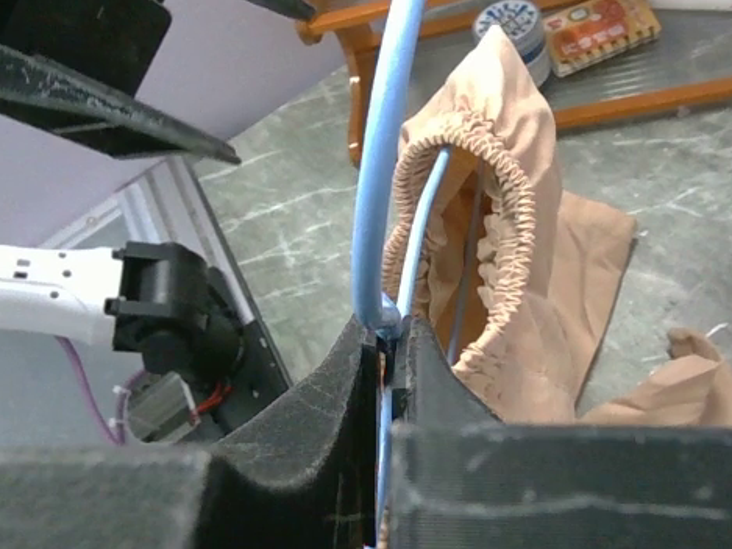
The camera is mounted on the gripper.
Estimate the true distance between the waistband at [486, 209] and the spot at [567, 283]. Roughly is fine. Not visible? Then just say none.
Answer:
~13 inches
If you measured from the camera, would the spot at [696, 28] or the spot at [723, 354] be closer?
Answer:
the spot at [723, 354]
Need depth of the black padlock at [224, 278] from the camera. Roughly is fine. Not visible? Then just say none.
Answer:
none
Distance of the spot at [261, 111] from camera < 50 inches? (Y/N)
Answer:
Y
